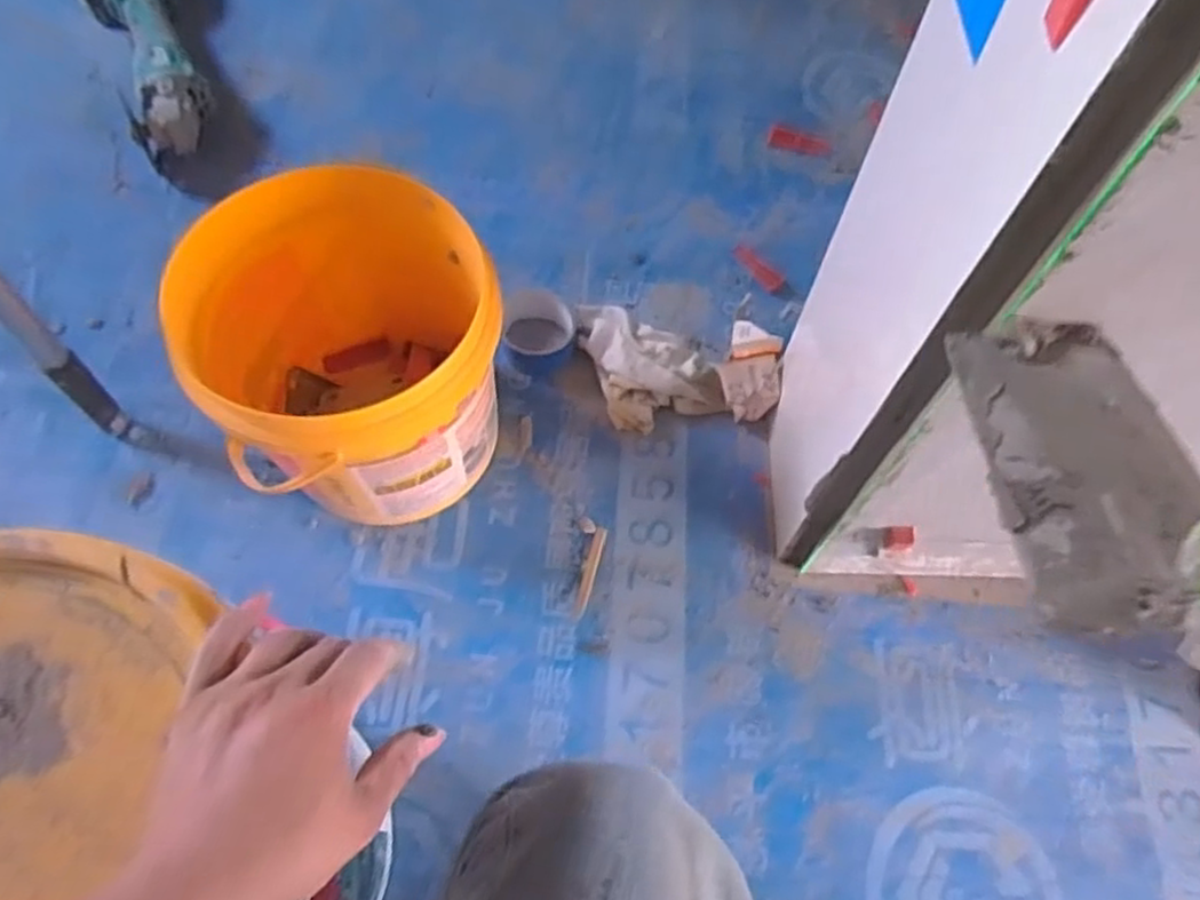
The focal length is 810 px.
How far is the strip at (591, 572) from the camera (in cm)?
77.6
